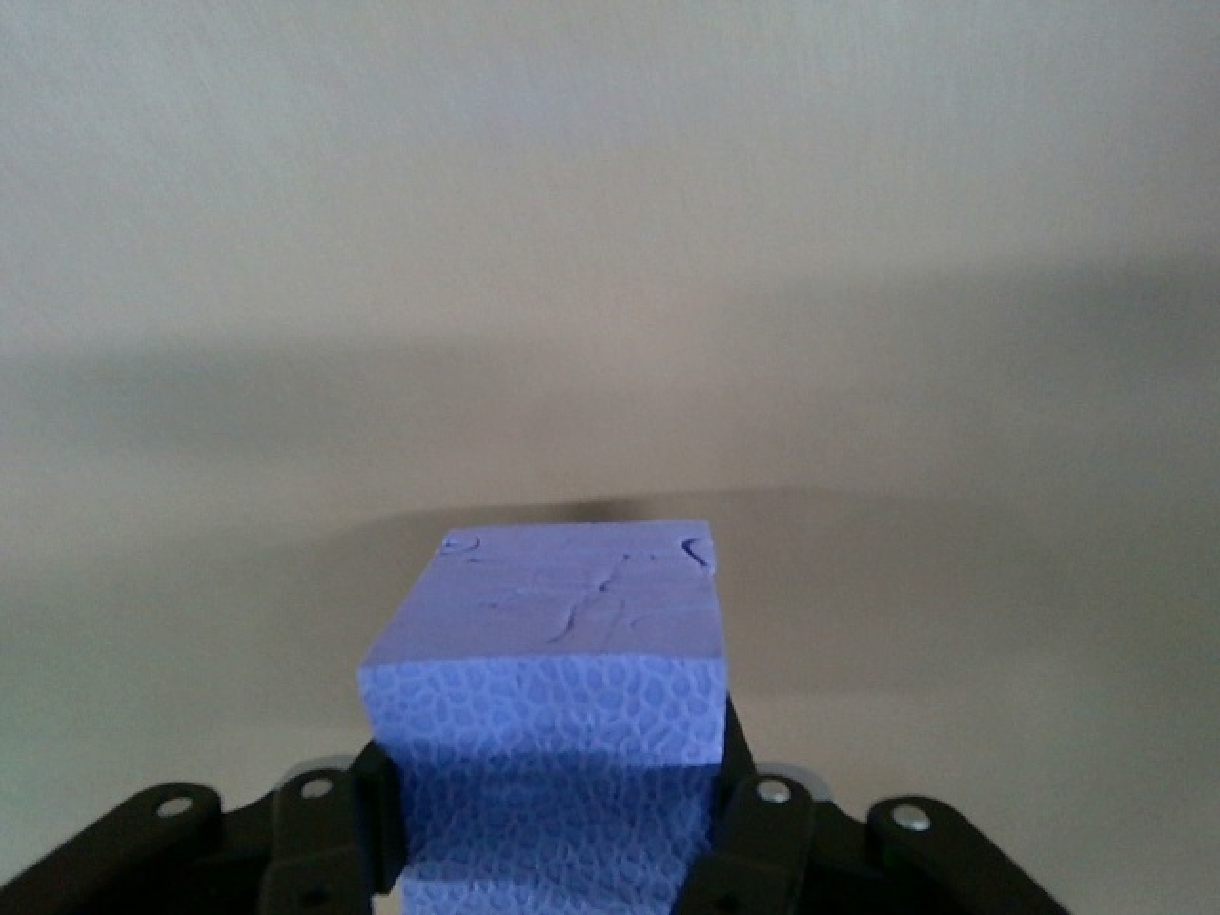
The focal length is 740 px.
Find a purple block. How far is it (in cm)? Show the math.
Pixel: (544, 685)
Opposite edges: (372, 726), (722, 714)
Apparent size = sqrt((722 - 372)^2 + (726 - 714)^2) = 350 px
True size: about 5.8 cm
Distance from the camera = focal length * true size / apparent size = 740 * 5.8 / 350 = 12.3 cm
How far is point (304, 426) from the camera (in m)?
0.20
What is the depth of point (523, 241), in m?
0.19
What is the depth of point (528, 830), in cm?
12.5
